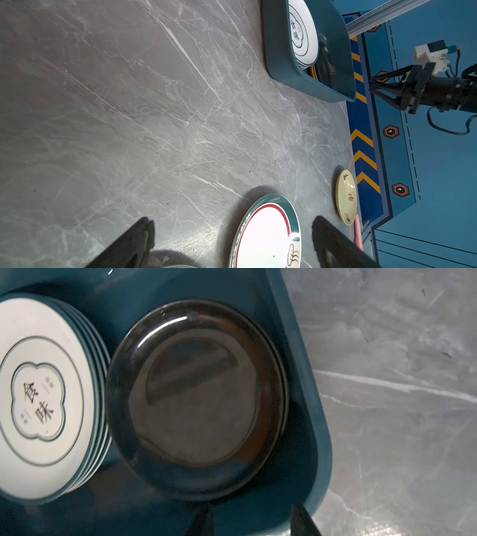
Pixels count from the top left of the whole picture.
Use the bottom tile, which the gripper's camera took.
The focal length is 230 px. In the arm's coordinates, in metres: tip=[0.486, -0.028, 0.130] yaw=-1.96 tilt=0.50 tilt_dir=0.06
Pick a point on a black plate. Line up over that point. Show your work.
Black plate: at (197, 399)
Going straight down, the gripper lands at: (274, 453)
Offset right in the picture ~ -0.068 m
Offset up in the picture ~ 0.036 m
Picture right, in the arm's axes = (cos(yaw), sin(yaw)) = (cos(-1.96), sin(-1.96)) = (-0.379, -0.925)
Picture up, in the arm's axes = (-sin(yaw), cos(yaw)) = (0.925, -0.379)
Move = offset right * picture right + offset up * picture up = -0.068 * (-0.379, -0.925) + 0.036 * (0.925, -0.379) = (0.059, 0.049) m
New position = tip + move = (0.486, -0.028) + (0.059, 0.049) = (0.545, 0.021) m
Length of the move = sqrt(0.059**2 + 0.049**2) = 0.077 m
Lined up to begin with (within 0.02 m)? 0.077 >= 0.02, so no
